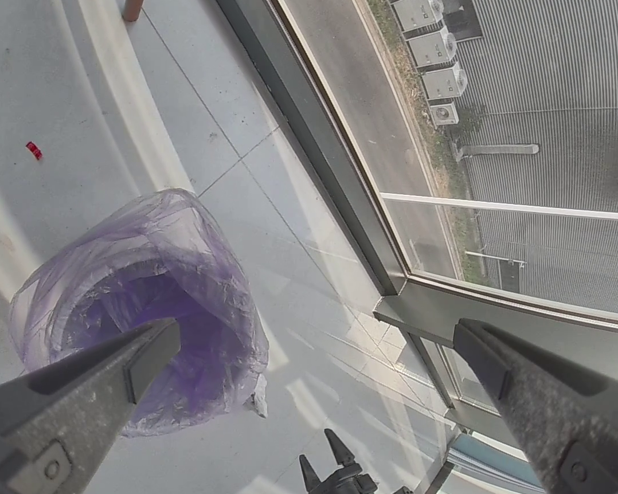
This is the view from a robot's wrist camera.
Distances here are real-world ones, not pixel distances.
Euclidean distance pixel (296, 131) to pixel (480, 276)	64.9 centimeters.
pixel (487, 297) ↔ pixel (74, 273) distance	92.5 centimeters.
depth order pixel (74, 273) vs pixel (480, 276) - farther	Pixel (480, 276).
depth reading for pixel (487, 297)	79.4 centimeters.
